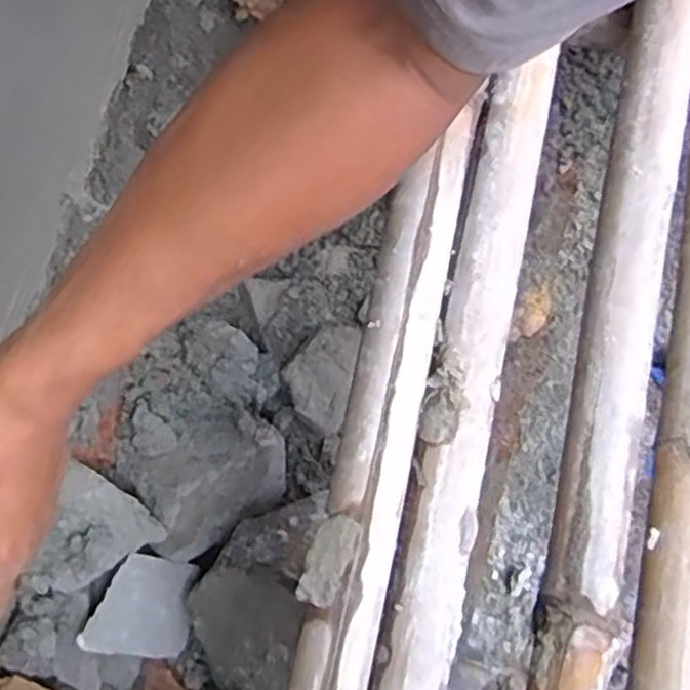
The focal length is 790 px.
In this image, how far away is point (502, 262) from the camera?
497 mm

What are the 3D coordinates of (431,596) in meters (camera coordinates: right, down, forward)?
(0.049, 0.142, 0.453)

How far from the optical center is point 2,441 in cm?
31.4

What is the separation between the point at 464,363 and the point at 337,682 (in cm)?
19.5

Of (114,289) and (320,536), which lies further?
(320,536)

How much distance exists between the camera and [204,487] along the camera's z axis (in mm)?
644

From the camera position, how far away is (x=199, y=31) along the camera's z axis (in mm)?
734

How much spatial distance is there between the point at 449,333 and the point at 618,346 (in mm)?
104

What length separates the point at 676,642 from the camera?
0.446m

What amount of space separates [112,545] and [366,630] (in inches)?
10.60

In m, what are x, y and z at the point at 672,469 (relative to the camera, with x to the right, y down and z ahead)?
(0.195, 0.073, 0.470)

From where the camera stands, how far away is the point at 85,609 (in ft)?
2.057

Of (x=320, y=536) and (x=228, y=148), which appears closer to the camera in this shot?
(x=228, y=148)

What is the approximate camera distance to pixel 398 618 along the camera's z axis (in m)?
0.454

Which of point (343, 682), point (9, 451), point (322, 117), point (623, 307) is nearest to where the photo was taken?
point (322, 117)

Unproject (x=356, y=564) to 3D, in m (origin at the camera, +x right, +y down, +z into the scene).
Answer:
(0.006, 0.122, 0.443)

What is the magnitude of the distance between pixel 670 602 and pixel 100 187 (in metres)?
0.503

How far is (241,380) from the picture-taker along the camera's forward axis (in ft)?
2.360

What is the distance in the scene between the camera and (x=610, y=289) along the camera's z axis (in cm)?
49.4

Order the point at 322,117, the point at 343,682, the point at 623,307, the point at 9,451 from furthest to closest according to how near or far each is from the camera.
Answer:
the point at 623,307 > the point at 343,682 > the point at 9,451 > the point at 322,117

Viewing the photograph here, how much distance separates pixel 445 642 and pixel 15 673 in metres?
0.375

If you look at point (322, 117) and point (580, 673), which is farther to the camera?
point (580, 673)

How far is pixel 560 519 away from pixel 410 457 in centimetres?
9.7
